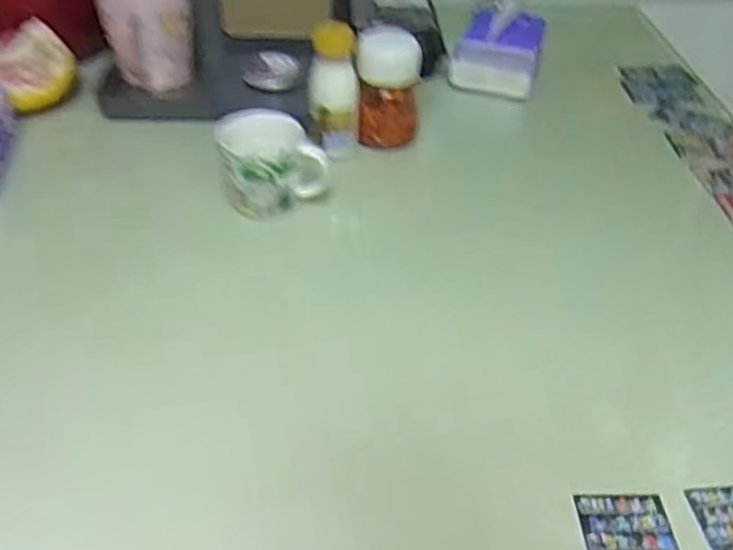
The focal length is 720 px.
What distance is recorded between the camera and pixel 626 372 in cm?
56.6

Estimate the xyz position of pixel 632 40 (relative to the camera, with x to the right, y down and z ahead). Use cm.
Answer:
(40.4, -35.6, 108.7)

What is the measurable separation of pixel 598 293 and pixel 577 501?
21.0 centimetres

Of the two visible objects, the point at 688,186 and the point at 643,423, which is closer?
the point at 643,423

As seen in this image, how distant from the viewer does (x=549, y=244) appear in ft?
2.362

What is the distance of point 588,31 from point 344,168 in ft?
1.760

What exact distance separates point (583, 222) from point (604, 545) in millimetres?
379

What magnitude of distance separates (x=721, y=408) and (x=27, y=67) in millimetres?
797

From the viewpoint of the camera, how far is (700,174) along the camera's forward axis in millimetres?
805

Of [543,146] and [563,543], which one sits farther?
[543,146]

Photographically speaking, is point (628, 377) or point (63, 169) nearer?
point (628, 377)

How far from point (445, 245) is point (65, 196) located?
0.397 metres

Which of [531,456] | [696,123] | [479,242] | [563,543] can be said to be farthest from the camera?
[696,123]

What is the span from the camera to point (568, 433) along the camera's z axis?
526 mm

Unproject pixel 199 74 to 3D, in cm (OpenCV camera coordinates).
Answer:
(-21.0, -25.1, 89.7)

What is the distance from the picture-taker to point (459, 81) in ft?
2.998

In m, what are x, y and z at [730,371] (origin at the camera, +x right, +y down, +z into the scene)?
(0.288, 0.076, 0.567)

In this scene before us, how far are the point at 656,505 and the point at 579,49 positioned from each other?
30.22 inches

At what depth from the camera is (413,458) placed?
540 mm

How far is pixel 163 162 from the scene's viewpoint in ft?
2.583

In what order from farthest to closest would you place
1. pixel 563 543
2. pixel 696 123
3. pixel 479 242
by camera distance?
pixel 696 123
pixel 479 242
pixel 563 543

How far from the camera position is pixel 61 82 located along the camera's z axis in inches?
33.23

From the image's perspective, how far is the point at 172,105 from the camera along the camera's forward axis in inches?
34.96
